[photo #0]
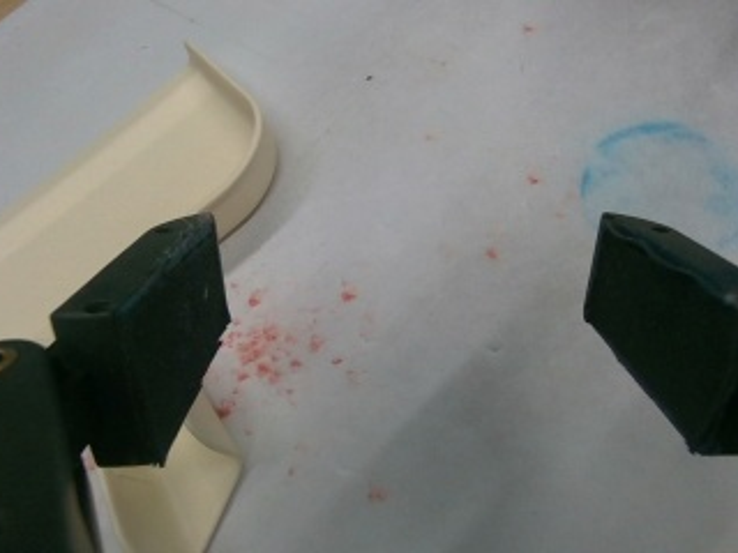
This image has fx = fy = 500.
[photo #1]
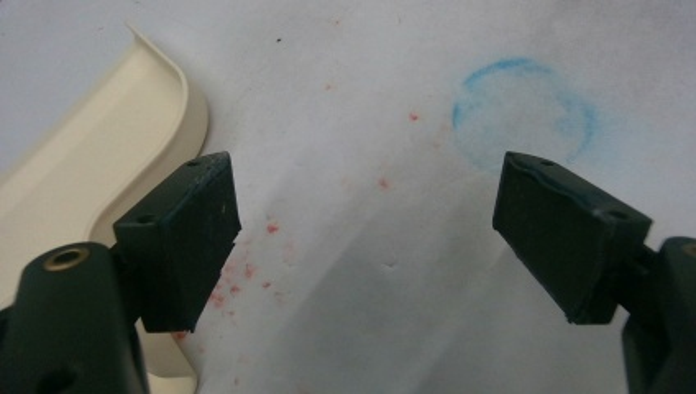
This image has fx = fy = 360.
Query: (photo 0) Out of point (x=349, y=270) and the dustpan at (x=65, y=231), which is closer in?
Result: Point (x=349, y=270)
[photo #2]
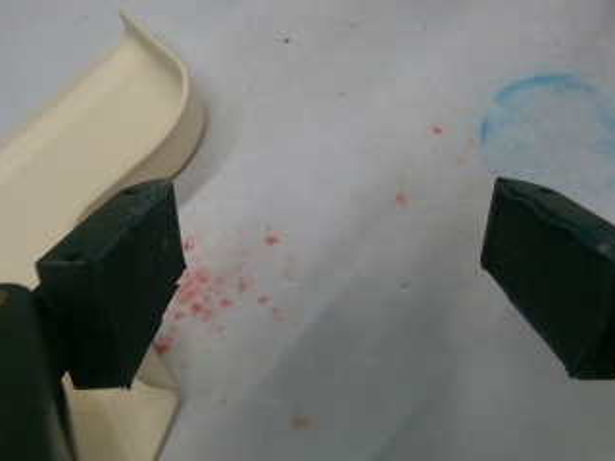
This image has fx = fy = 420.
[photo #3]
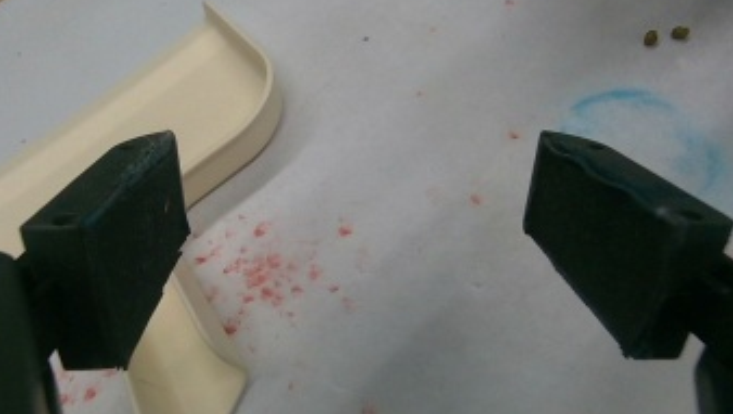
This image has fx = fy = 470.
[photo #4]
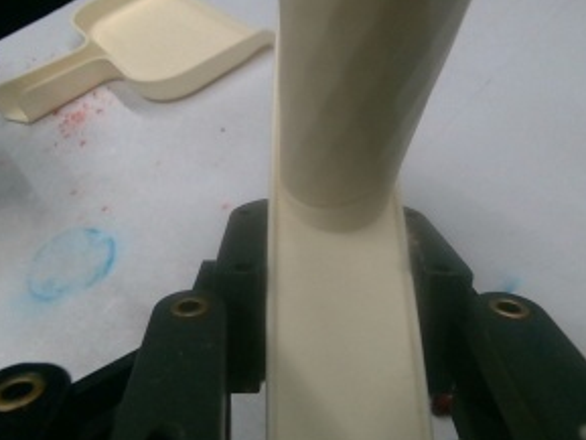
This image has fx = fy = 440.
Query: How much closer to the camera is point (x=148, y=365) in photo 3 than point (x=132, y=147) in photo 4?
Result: 0.131 m
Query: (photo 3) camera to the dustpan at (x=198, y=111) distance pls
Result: 0.209 m
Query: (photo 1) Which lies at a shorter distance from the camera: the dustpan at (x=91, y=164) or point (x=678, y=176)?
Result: Point (x=678, y=176)
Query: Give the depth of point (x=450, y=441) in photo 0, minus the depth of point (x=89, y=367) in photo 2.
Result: 0.056 m
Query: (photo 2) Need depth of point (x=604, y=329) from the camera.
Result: 0.070 m
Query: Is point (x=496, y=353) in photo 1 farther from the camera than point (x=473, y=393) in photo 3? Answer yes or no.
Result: No
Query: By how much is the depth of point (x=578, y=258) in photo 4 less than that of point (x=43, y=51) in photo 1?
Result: 0.051 m
